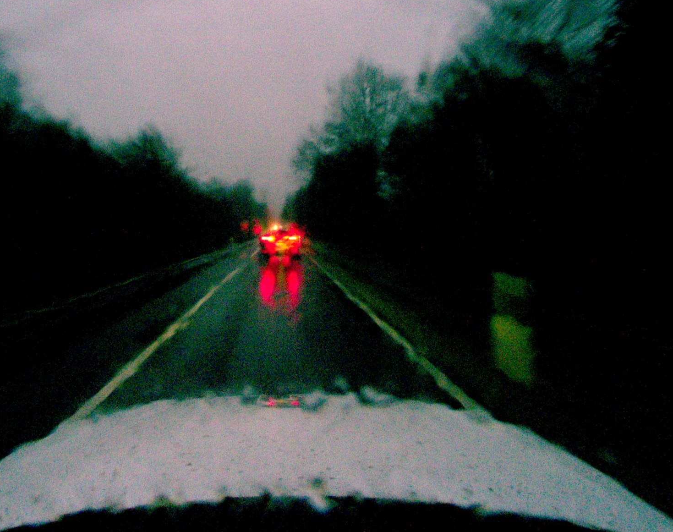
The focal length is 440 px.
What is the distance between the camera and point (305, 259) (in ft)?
66.1

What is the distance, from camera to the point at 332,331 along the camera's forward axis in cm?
678

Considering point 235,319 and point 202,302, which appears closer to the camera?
point 235,319

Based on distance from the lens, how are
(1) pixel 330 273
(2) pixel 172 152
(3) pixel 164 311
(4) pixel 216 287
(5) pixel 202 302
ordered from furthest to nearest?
(2) pixel 172 152 → (1) pixel 330 273 → (4) pixel 216 287 → (5) pixel 202 302 → (3) pixel 164 311

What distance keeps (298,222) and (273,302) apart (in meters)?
3.72

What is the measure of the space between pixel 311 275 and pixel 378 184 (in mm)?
25370

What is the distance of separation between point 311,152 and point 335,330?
3595 cm

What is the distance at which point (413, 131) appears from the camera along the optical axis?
85.6ft

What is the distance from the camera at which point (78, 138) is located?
73.5ft

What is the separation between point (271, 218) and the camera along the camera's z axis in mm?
19920

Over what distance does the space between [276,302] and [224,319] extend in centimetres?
1261

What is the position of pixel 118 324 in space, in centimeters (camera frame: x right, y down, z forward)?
(-353, 96, 694)

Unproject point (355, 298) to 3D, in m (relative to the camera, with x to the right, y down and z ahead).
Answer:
(0.38, 0.68, 9.92)

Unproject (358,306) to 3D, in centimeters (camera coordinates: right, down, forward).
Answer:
(42, 79, 907)

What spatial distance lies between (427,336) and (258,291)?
46.1 ft

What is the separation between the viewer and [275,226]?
2009 centimetres

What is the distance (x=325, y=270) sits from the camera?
16.2 m

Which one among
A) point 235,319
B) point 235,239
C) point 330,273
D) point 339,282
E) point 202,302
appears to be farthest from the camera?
point 235,239

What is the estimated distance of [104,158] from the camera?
3123cm

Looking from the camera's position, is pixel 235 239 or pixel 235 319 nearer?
pixel 235 319

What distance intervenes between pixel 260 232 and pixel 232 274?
5.31 metres

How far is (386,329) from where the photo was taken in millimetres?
7008

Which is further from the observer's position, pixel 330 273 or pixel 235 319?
pixel 330 273
